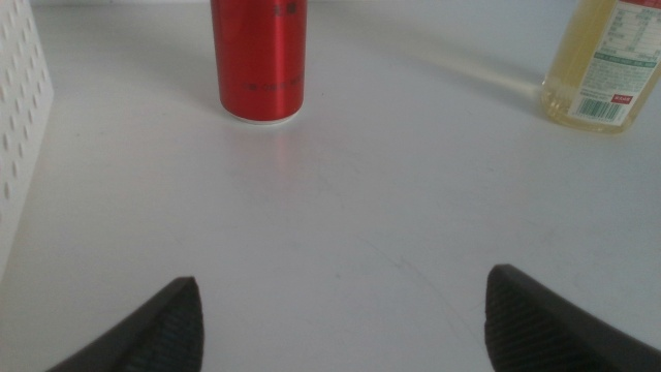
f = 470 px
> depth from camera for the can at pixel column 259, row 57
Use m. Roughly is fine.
0.29 m.
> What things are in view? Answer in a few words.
red can, labelled bottle, white perforated panel, black gripper fingers, pale tabletop
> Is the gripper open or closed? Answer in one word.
open
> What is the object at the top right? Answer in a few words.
bottle of yellowish liquid
